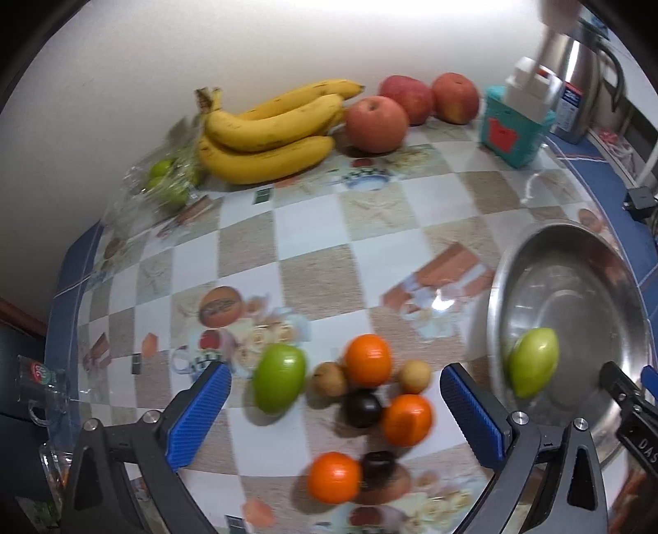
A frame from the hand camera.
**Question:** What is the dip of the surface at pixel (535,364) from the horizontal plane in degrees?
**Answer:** 21

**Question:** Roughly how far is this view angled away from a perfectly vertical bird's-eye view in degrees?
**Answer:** 28

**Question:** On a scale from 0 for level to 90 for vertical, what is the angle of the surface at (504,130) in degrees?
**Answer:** 87

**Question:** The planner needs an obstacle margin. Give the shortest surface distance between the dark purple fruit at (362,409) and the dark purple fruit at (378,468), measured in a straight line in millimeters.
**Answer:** 19

